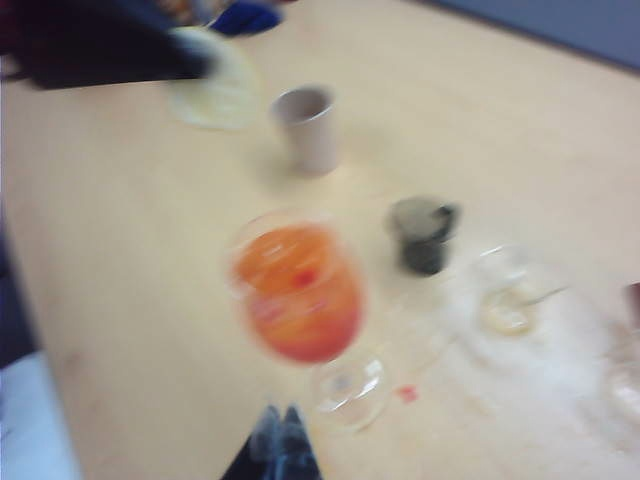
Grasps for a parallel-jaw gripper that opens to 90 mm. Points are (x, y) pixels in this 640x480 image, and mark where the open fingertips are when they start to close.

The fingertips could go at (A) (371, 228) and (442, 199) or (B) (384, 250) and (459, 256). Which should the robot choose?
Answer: B

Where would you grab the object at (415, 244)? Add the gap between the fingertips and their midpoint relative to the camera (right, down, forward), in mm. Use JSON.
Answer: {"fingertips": [[382, 238], [466, 235]], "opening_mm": 81, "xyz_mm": [97, -1, 451]}

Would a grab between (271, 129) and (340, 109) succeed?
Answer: Yes

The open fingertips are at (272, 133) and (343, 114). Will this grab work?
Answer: Yes

